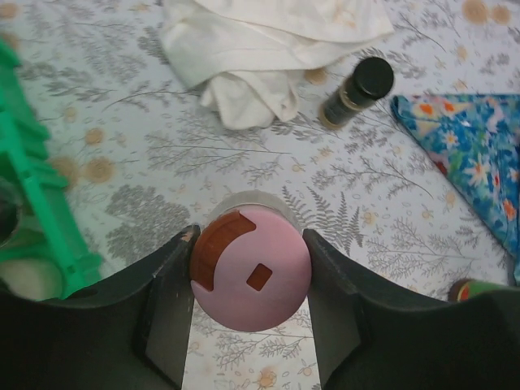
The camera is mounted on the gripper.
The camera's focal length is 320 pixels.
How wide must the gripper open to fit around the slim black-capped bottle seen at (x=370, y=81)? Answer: 35 mm
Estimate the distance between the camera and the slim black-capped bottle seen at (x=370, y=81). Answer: 291 mm
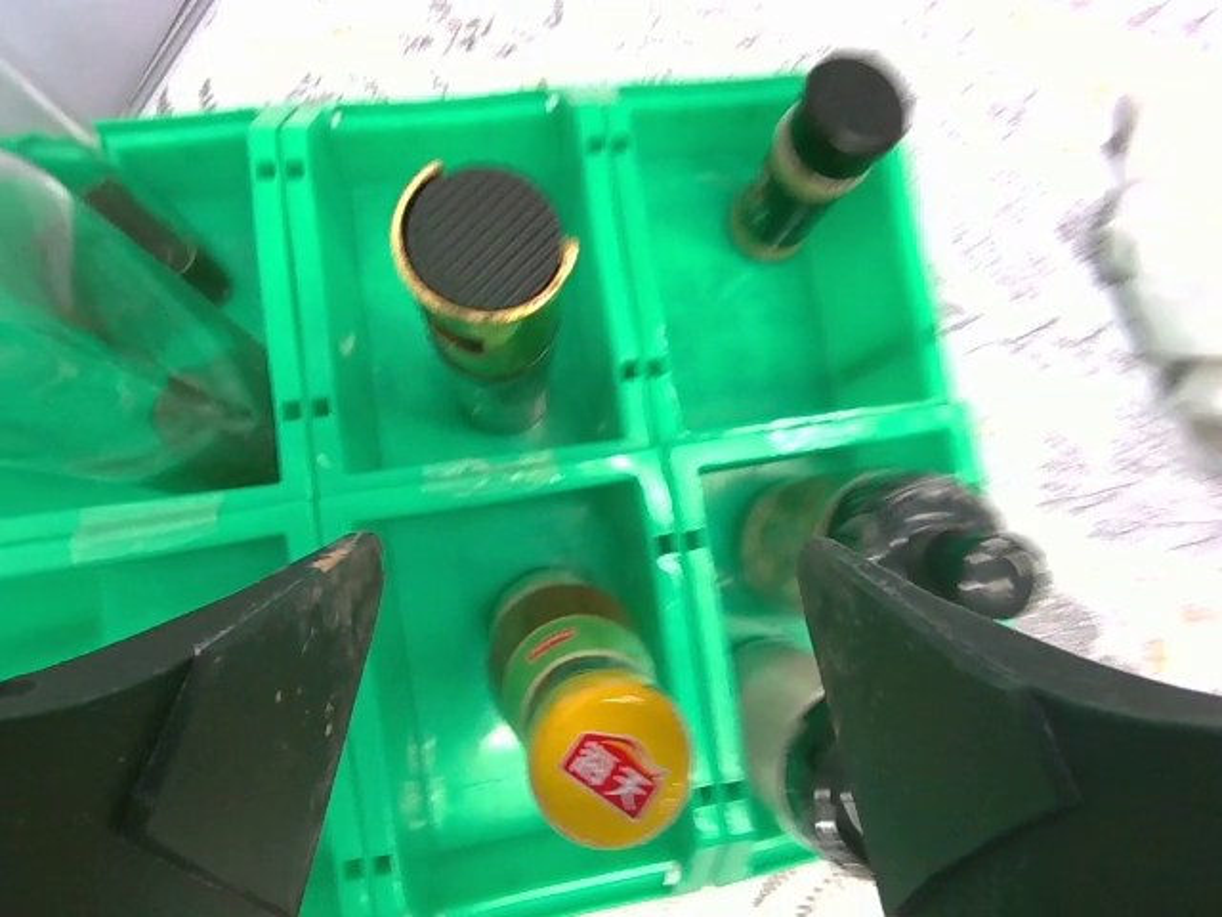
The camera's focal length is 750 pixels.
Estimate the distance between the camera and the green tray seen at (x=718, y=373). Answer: 358 mm
